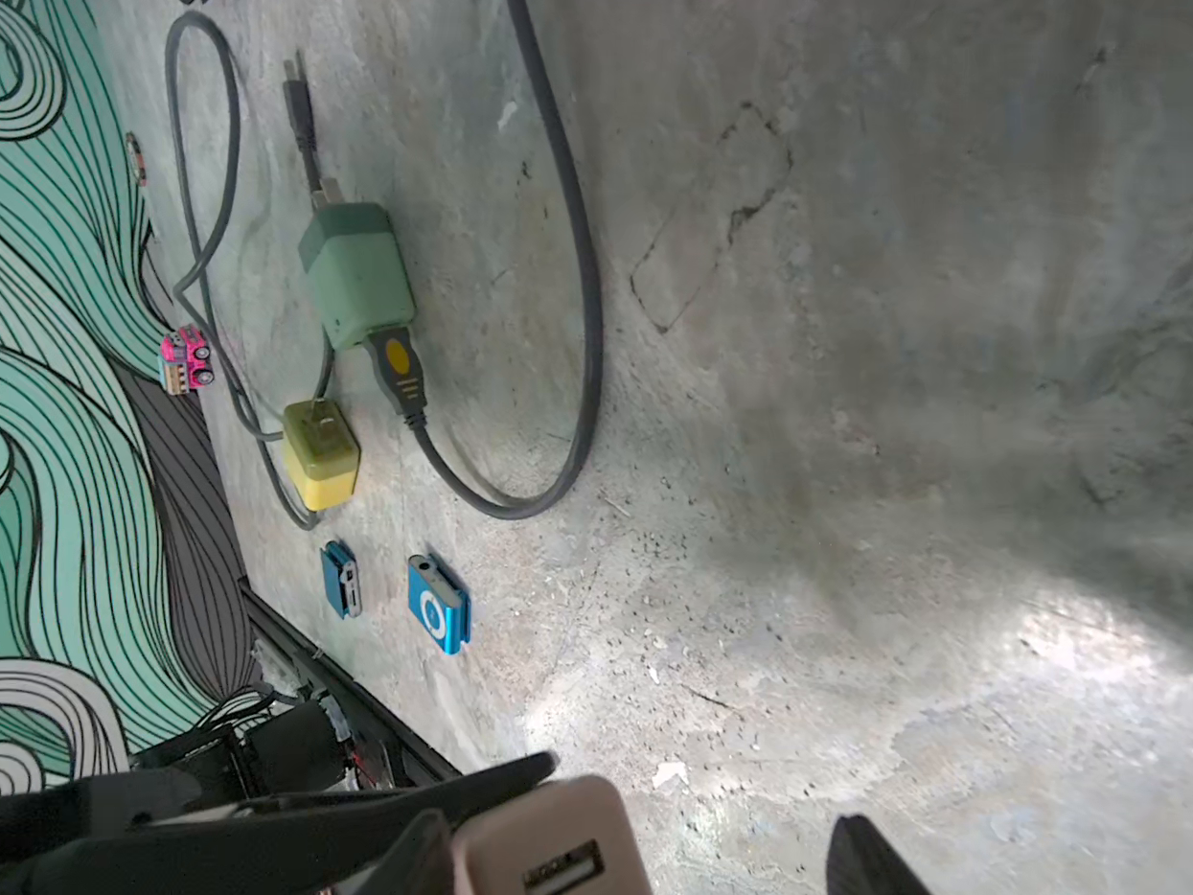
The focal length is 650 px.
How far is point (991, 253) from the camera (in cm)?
11.5
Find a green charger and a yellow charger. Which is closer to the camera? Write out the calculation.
Green charger: at (355, 277), depth ≈ 25.2 cm
Yellow charger: at (318, 455), depth ≈ 34.4 cm
Comparison: 25.2 < 34.4
Answer: green charger
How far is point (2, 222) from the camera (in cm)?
56.3
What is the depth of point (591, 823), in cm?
10.0
